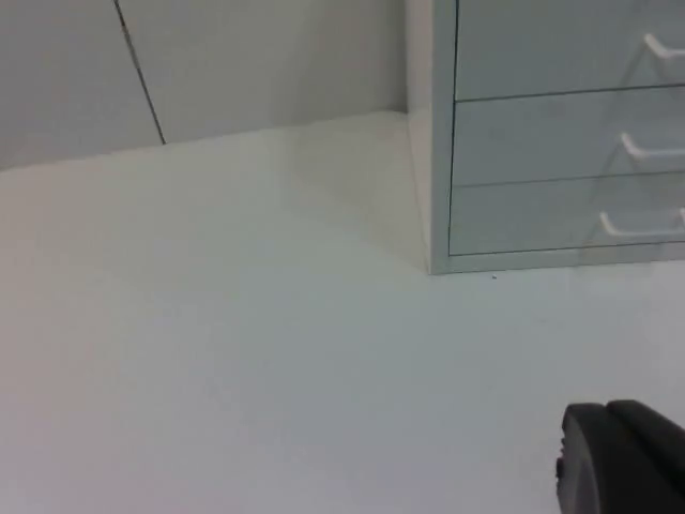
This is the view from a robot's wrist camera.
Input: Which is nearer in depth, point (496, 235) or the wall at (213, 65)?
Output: Looks like point (496, 235).
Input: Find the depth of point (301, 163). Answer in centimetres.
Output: I'd estimate 72.4 cm.
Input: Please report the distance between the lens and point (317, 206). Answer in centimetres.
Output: The camera is 66.6 cm from point (317, 206).
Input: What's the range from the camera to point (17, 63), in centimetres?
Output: About 67.5 cm from the camera.
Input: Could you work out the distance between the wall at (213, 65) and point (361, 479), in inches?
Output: It's about 18.7 in.
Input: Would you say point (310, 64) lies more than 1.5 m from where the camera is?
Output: no
